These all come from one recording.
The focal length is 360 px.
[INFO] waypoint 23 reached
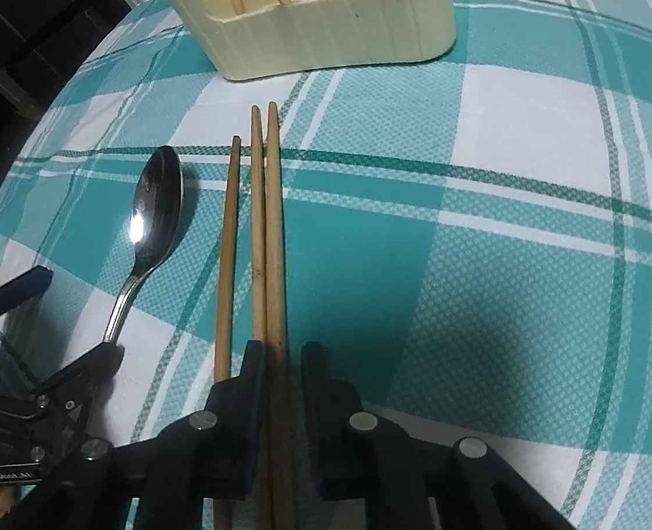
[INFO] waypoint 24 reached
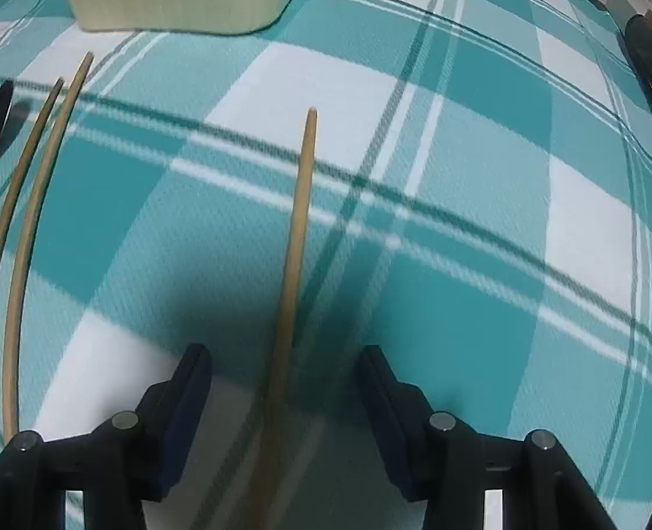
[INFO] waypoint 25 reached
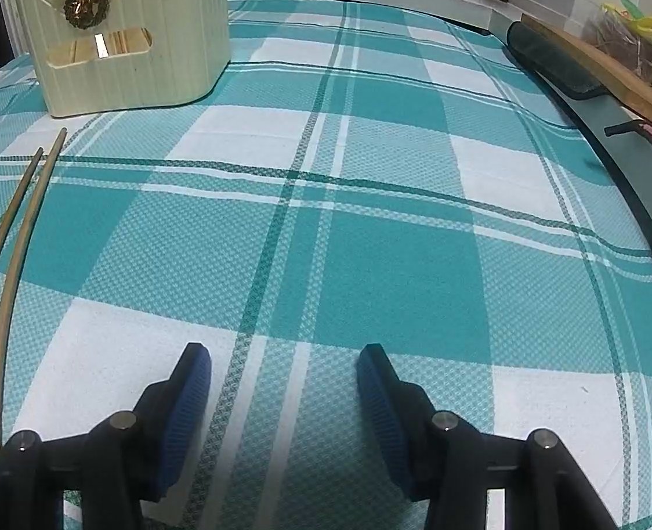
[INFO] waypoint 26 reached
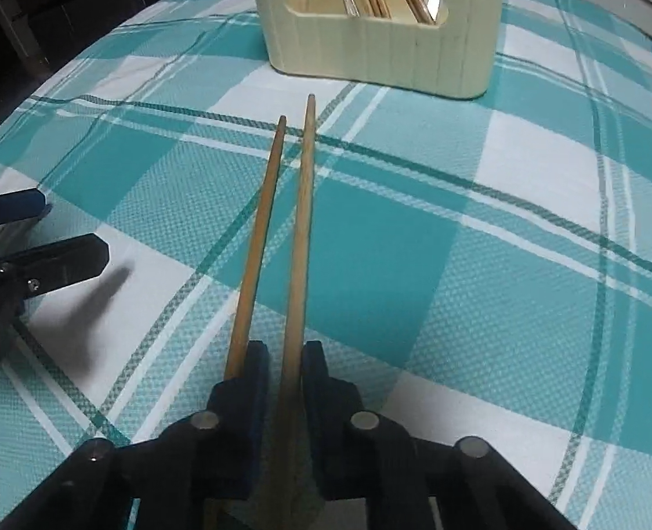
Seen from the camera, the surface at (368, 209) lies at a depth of 15.9 centimeters.
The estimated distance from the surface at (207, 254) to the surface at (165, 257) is 2.1 centimeters.
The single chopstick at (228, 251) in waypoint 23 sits 15.0 centimeters from the camera.
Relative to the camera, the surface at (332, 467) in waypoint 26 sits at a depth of 6.9 centimeters.
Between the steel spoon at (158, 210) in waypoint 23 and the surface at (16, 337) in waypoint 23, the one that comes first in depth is the steel spoon at (158, 210) in waypoint 23.
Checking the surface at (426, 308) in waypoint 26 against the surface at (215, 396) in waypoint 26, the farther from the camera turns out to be the surface at (426, 308) in waypoint 26.
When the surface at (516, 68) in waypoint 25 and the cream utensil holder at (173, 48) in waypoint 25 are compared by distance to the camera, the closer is the cream utensil holder at (173, 48) in waypoint 25.
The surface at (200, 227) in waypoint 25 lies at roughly 15.9 centimeters from the camera.
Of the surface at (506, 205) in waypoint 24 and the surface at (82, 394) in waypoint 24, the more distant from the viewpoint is the surface at (506, 205) in waypoint 24.
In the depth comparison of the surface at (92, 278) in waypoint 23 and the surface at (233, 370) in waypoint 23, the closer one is the surface at (233, 370) in waypoint 23.
